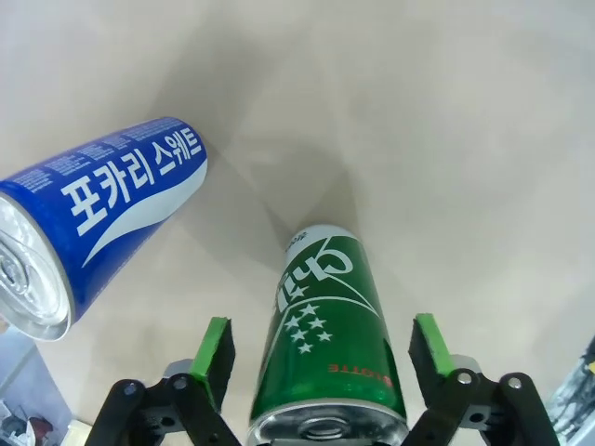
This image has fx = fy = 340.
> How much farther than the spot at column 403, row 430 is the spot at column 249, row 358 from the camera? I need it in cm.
17.0 cm.
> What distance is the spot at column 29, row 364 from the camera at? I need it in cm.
141.6 cm.
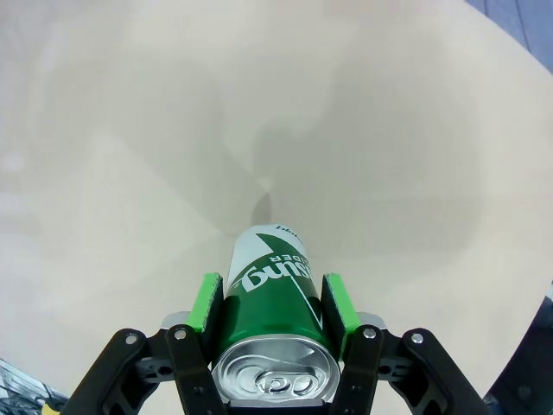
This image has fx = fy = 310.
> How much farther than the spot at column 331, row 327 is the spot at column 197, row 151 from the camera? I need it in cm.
12.8 cm.
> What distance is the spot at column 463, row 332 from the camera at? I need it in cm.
32.3 cm.
